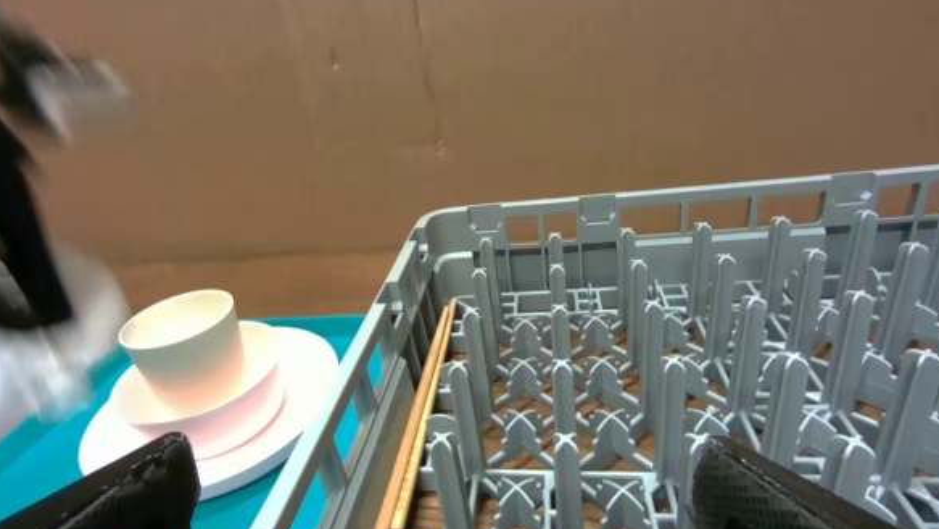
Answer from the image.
<question>Suppose the robot wants the small bowl seen at (224, 426) dead centre in its view. Should it rotate the camera left or right?</question>
<answer>Left</answer>
<question>Cropping away the half of the image without the part of the teal tray seen at (26, 466), which half would be kept, right or left?</question>
<answer>Left</answer>
